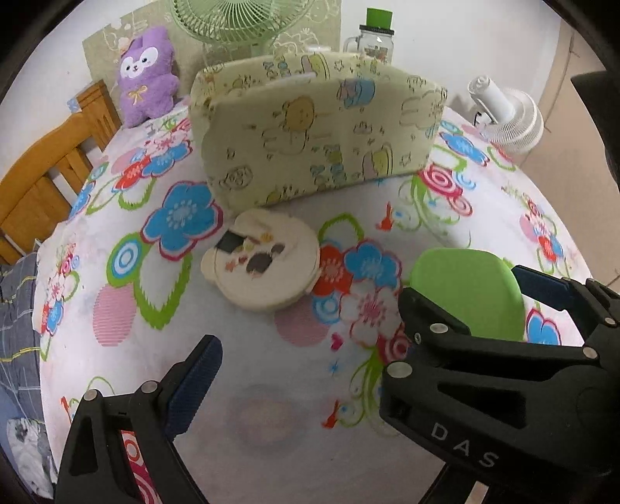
(1) How far does the patterned fabric bin at pixel 317,132 lie from the point of view of this shot?
Solution: I'd say 136 millimeters.
(2) Am I right that point 302,378 is closer to the camera than the round cream box at pixel 267,260, or not?
Solution: yep
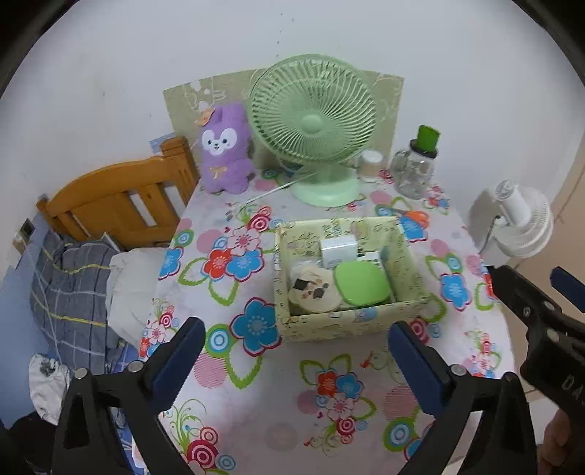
(3) How far does the mint-green desk fan at pixel 314,124 lie from the point of view of this shot?
Solution: I'd say 303 millimeters.
(4) Am I right that the white charger block at pixel 338,250 is closer to the camera than the purple plush rabbit at pixel 224,150, or not?
Solution: yep
